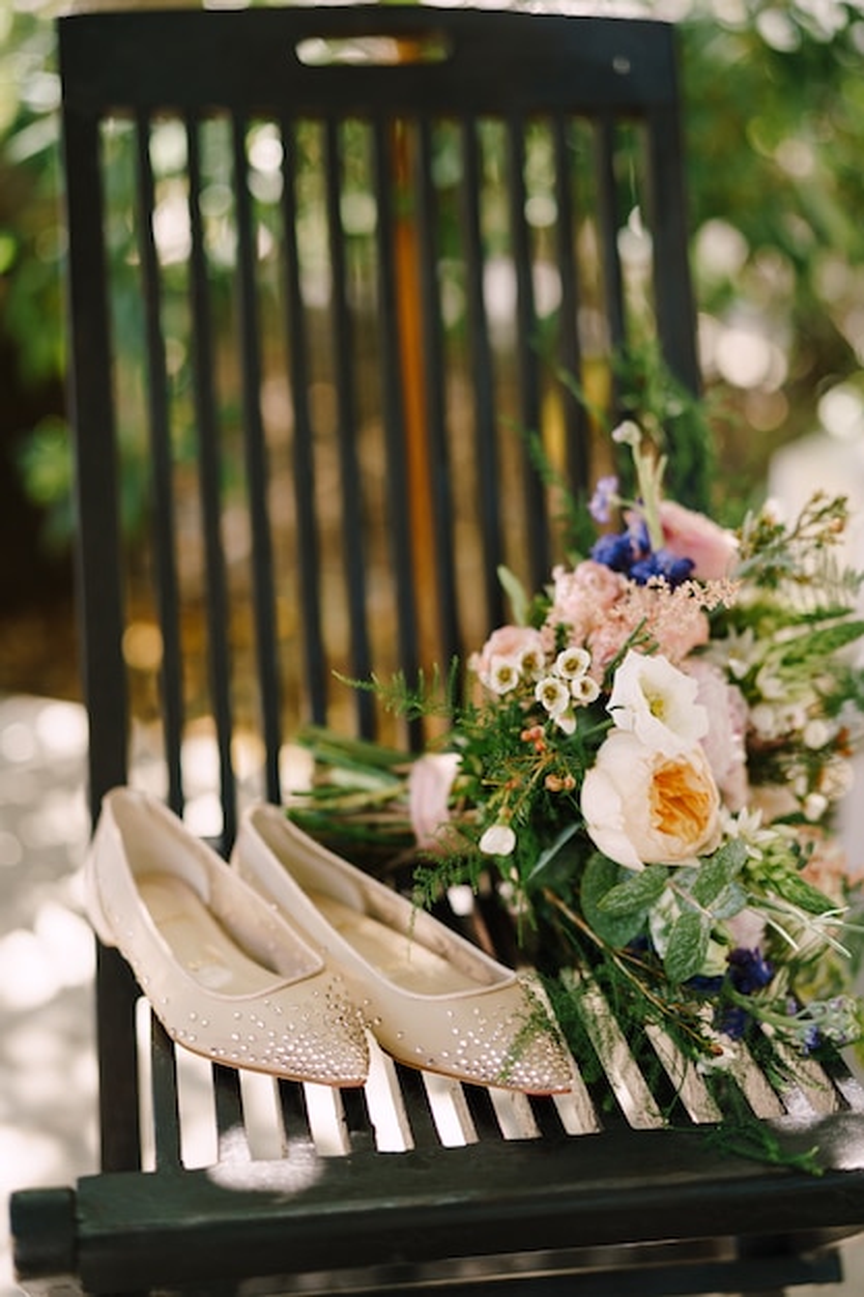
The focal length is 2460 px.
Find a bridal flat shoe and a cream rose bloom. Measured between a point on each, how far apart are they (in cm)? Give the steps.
Bridal flat shoe: at (407, 966), depth ≈ 140.2 cm
Cream rose bloom: at (651, 802), depth ≈ 124.5 cm
Gap in the image plane ≈ 16.2 cm
Depth gap = 140.2 - 124.5 = 15.7 cm
Straight-line distance = √(gap in the image plane² + depth gap²) = √(16.2² + 15.7²) = 22.6 cm
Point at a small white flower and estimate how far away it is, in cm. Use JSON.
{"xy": [657, 703], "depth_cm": 126.8}
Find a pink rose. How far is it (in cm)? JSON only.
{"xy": [432, 796], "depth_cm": 146.9}
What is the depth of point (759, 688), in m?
1.42
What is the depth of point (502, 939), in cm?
149.7
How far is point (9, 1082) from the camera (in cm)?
188.0
